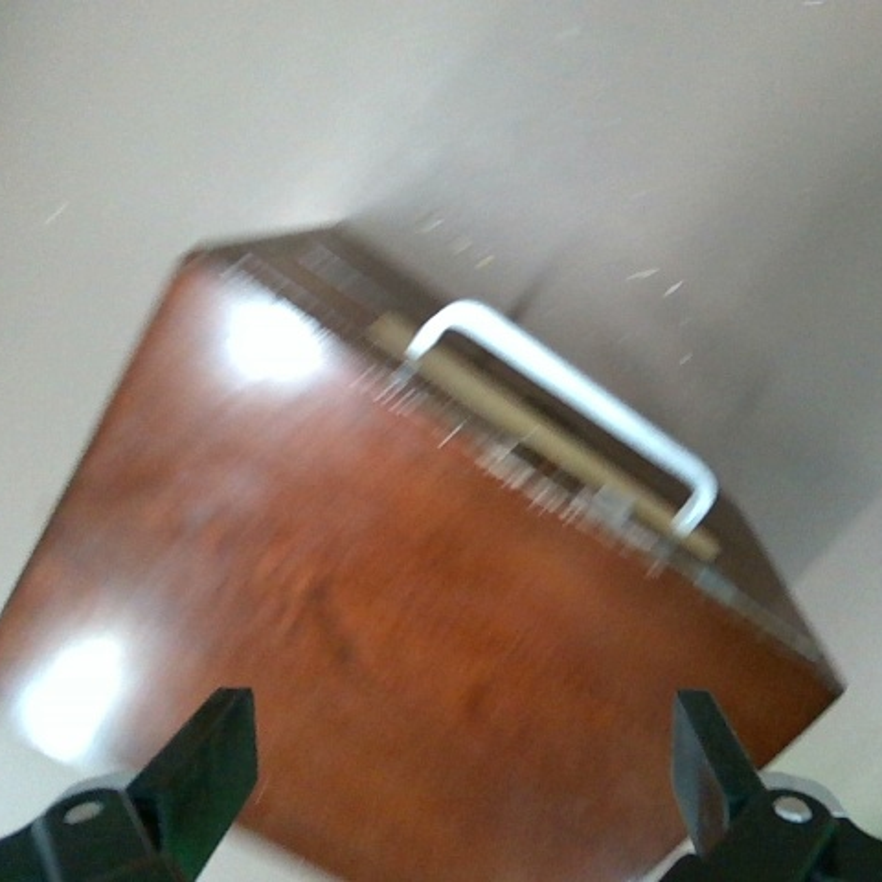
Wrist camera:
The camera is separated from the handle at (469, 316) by 35.2 cm.
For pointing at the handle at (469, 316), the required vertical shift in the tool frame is up.
